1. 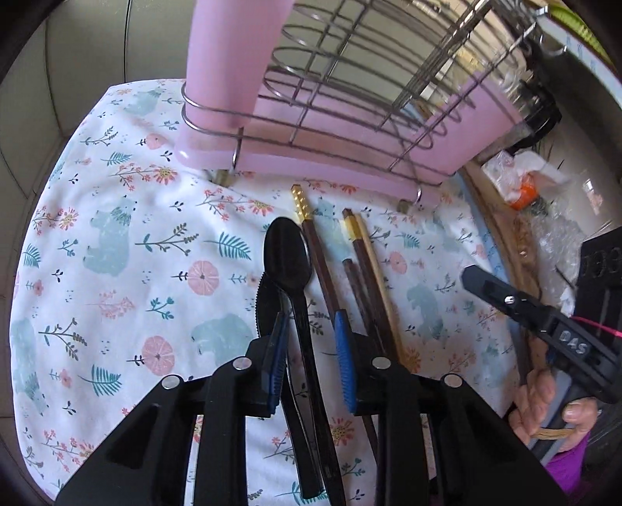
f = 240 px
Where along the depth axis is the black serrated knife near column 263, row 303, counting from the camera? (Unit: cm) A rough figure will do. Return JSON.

{"estimate_cm": 14}

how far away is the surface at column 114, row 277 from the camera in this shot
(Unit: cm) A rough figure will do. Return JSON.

{"estimate_cm": 11}

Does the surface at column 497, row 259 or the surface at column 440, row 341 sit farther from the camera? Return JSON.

{"estimate": "surface at column 497, row 259"}

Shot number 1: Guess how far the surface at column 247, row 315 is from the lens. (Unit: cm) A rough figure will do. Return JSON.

{"estimate_cm": 14}

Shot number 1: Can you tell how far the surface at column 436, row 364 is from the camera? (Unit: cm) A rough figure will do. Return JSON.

{"estimate_cm": 18}

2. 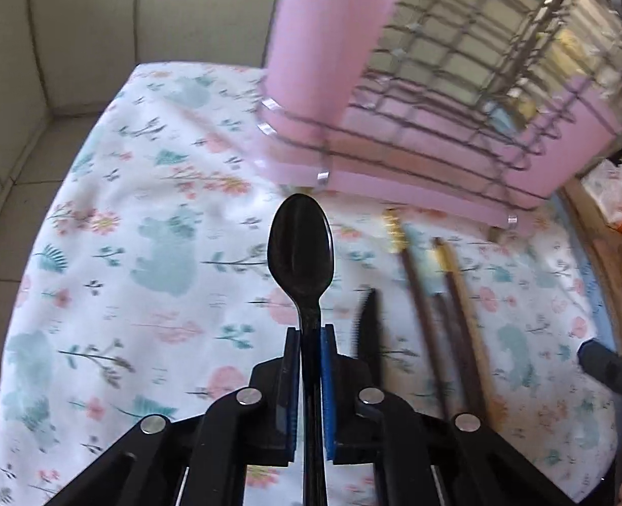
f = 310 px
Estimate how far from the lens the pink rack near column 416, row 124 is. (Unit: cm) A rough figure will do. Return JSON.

{"estimate_cm": 25}

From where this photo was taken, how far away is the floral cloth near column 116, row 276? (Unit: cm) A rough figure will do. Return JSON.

{"estimate_cm": 16}

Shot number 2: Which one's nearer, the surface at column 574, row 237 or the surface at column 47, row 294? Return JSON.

{"estimate": "surface at column 47, row 294"}

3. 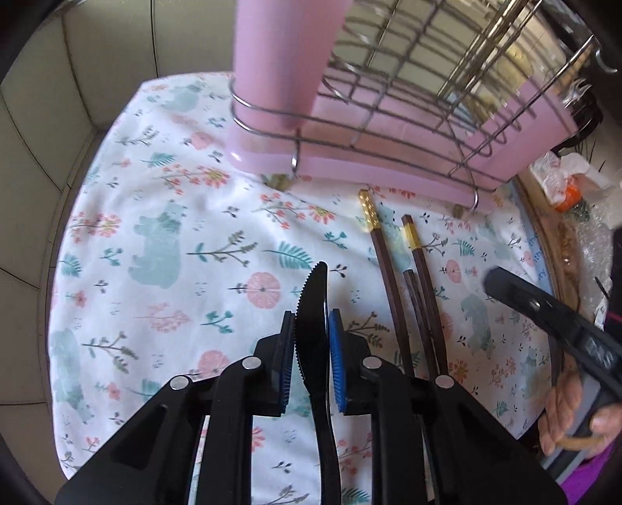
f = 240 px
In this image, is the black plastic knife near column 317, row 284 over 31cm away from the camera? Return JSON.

{"estimate": false}

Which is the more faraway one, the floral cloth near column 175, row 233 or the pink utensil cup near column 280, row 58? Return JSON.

{"estimate": "floral cloth"}

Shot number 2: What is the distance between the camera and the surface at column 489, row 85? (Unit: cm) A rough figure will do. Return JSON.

{"estimate_cm": 46}

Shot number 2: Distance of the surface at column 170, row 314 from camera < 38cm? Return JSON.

{"estimate": true}

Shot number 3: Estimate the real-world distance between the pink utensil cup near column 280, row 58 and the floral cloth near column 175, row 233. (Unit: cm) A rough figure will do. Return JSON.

{"estimate_cm": 13}

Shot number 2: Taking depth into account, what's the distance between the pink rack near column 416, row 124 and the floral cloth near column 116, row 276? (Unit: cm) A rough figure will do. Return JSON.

{"estimate_cm": 26}

